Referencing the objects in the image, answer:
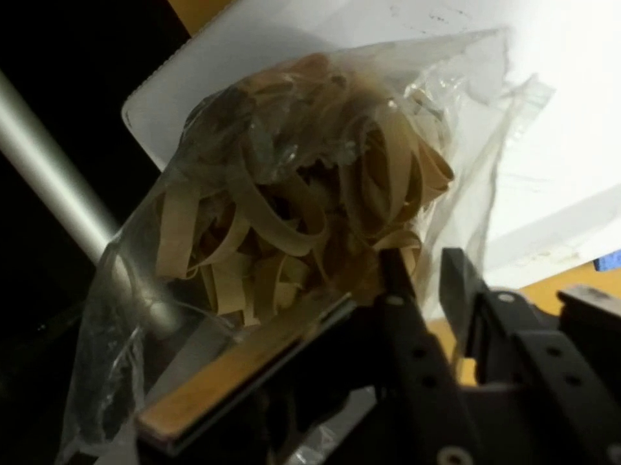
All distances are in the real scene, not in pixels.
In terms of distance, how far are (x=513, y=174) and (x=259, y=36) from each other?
194 mm

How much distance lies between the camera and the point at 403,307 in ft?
0.406

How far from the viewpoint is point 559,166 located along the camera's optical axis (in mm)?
308

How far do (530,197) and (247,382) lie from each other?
0.287 meters

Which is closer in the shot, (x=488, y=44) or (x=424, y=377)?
(x=424, y=377)

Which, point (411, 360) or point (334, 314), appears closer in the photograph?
point (411, 360)

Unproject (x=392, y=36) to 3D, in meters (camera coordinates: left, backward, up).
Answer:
(-0.052, -0.294, 0.123)

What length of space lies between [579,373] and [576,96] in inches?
9.97

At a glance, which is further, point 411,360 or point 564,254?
point 564,254

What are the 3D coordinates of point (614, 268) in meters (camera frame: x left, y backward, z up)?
(-0.313, -0.470, -0.038)

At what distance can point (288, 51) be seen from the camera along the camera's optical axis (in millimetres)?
310

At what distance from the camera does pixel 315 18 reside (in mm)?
297

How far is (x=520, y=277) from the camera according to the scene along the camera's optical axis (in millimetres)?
353

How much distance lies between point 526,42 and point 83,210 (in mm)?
363

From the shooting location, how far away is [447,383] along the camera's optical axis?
90 millimetres

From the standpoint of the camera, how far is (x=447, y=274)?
144mm

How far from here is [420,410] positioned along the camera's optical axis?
0.273ft

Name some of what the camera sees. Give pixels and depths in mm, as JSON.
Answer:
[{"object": "white box lid", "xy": [609, 122], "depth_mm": 286}]
